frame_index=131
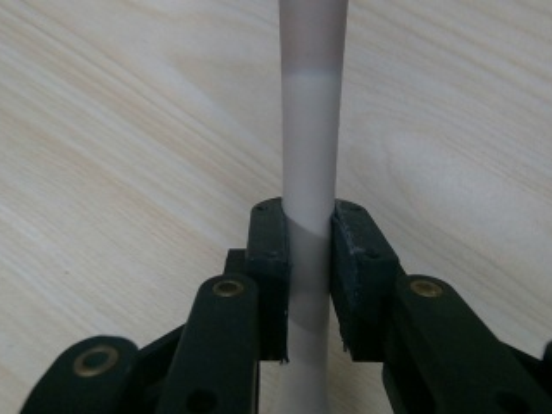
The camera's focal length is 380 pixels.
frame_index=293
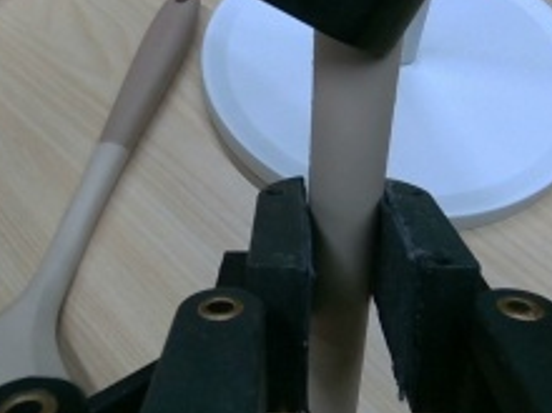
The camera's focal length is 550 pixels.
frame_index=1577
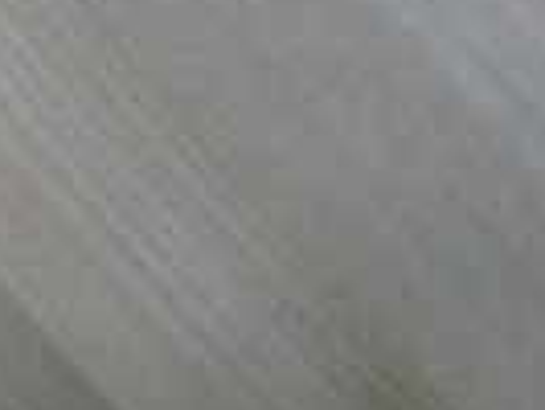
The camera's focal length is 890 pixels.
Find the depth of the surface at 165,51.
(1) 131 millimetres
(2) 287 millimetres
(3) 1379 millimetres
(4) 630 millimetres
1
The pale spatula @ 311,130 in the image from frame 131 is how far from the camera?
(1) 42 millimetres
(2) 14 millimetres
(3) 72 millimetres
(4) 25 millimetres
3
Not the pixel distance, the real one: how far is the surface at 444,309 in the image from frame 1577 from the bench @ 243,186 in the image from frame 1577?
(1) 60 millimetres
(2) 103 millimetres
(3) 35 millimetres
3
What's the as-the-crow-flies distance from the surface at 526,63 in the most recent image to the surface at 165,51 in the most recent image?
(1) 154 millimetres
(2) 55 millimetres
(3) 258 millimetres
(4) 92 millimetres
2
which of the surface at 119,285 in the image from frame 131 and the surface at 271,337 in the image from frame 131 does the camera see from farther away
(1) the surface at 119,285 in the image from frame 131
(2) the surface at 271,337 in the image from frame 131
1
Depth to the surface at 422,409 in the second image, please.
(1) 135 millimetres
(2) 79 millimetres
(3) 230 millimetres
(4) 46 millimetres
2
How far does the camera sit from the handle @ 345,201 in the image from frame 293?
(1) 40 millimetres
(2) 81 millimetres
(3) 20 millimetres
2
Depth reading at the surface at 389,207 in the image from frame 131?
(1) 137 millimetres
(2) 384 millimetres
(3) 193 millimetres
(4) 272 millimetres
1
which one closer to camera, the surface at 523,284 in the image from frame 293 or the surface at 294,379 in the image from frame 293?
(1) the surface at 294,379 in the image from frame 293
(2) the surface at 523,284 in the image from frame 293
1
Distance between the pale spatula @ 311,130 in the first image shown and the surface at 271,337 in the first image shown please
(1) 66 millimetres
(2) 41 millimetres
2
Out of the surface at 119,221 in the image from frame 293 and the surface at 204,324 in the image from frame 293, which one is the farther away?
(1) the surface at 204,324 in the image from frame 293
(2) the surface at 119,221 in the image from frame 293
2
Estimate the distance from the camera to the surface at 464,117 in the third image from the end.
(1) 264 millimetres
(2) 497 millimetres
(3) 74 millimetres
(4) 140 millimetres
4
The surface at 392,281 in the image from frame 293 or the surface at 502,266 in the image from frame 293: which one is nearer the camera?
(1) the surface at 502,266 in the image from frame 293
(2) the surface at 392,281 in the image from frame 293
2
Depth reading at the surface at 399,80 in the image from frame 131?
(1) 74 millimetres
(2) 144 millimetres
2
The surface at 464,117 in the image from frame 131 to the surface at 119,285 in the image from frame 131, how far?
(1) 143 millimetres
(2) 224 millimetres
1
